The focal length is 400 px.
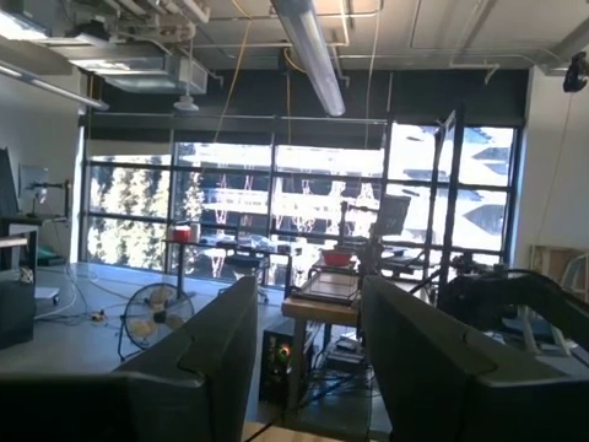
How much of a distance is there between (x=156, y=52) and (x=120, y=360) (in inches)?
115.62

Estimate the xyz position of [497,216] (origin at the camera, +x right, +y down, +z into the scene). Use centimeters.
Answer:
(222.5, -4.6, 442.5)

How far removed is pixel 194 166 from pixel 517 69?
3750 mm

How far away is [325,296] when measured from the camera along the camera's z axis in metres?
2.070

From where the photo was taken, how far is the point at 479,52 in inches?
156.39

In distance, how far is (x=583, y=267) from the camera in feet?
12.856

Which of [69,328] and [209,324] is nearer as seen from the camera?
[209,324]

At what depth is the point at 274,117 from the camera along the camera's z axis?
4.670 m

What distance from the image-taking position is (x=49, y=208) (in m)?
3.818

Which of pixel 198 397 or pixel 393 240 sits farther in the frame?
pixel 393 240

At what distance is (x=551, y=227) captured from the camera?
4036mm

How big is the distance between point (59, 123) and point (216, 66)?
2120 millimetres

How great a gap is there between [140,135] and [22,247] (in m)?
2.124

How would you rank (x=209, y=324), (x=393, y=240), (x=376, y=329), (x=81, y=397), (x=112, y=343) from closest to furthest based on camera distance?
(x=81, y=397) < (x=209, y=324) < (x=376, y=329) < (x=112, y=343) < (x=393, y=240)

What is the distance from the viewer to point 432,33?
3712 mm

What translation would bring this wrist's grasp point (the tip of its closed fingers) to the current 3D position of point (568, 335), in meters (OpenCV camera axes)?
(0.332, 0.122, 0.387)

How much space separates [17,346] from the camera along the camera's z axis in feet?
9.503

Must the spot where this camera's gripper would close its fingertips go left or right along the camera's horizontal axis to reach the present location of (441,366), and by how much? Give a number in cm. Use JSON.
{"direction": "right", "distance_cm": 1.8}

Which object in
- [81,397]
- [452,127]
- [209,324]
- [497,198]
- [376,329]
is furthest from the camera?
[497,198]

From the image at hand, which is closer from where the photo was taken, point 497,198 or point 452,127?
point 452,127

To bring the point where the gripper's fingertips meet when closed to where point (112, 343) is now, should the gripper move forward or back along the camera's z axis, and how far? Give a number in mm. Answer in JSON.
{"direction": "forward", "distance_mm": 3038}

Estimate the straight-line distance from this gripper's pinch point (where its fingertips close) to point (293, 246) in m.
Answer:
4.368

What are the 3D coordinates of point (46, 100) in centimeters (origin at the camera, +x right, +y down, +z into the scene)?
(-302.5, -147.1, 469.9)

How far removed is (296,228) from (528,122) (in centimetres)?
265.0

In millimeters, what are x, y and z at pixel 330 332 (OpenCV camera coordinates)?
(269, 835, 2990)

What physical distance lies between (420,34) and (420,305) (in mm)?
4215

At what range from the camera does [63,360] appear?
2779mm
